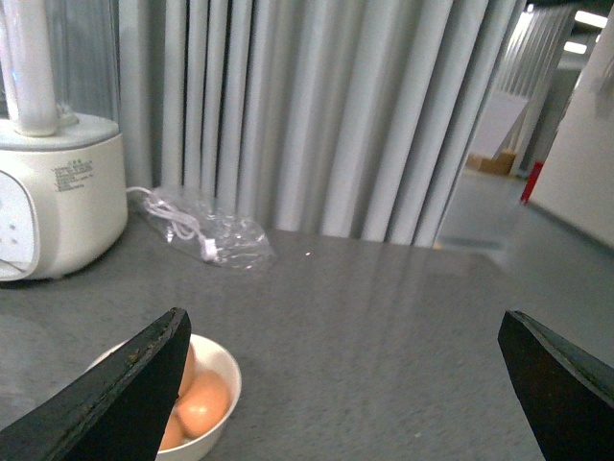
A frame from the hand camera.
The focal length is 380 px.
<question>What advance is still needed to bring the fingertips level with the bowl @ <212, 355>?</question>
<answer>0.164 metres</answer>
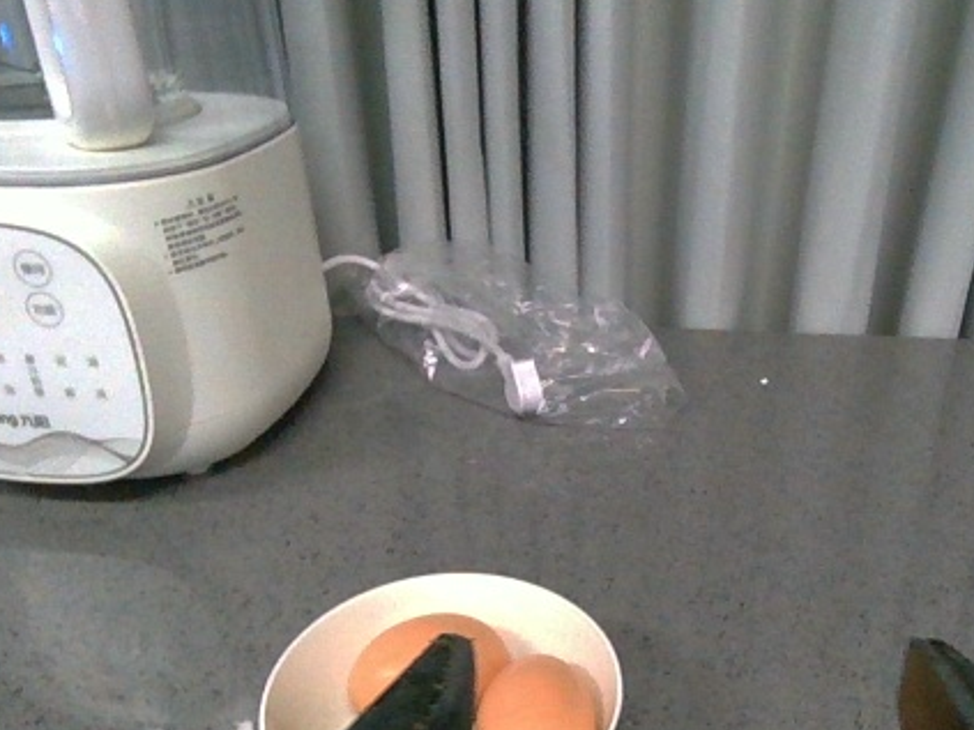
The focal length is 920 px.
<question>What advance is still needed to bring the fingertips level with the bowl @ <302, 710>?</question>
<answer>0.153 metres</answer>
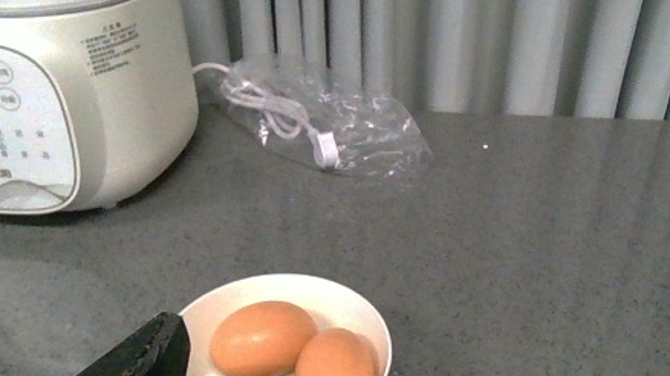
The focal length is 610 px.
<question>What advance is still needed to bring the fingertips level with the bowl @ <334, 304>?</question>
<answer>0.194 metres</answer>
